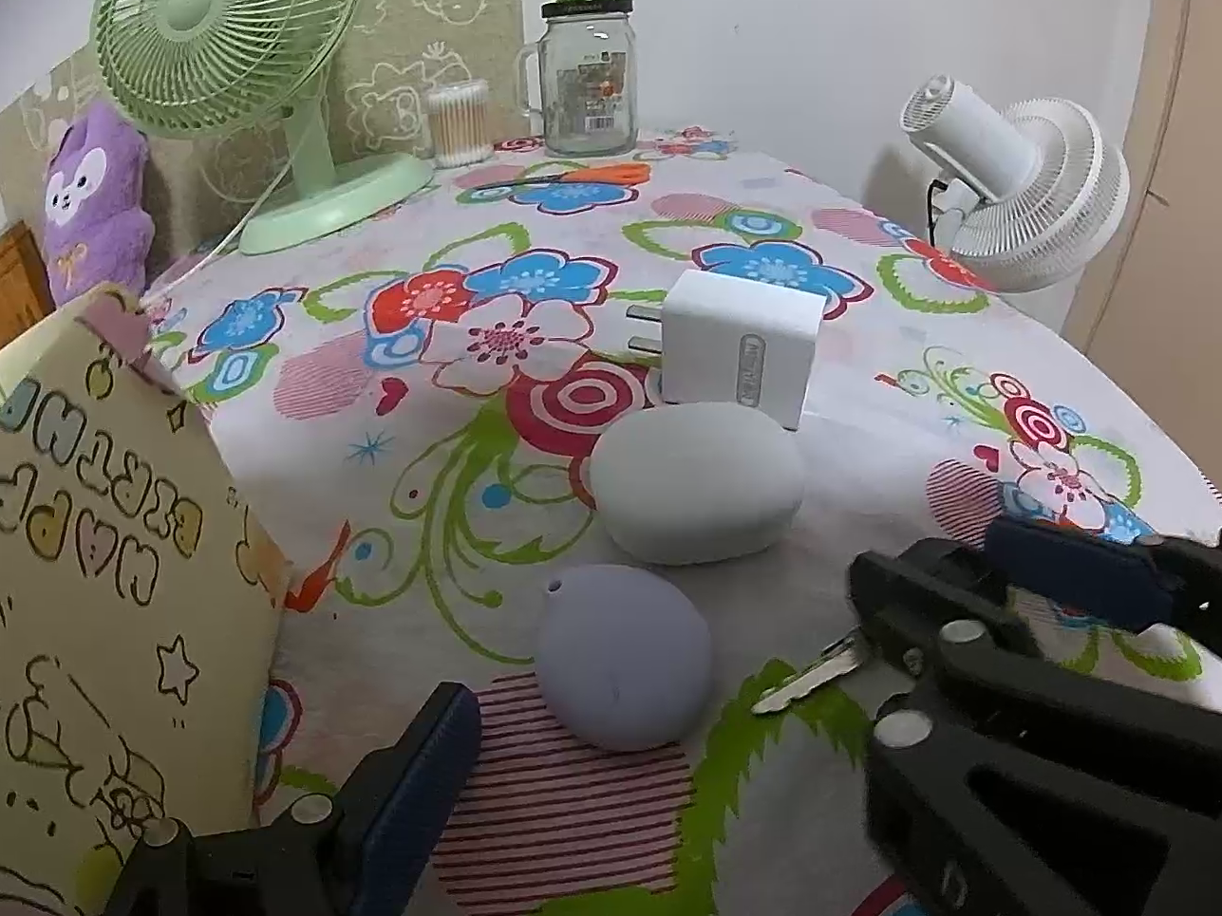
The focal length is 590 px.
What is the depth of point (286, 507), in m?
0.157
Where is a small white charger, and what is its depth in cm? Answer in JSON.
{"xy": [738, 341], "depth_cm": 16.0}
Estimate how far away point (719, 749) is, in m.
0.115
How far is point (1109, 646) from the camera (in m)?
0.128
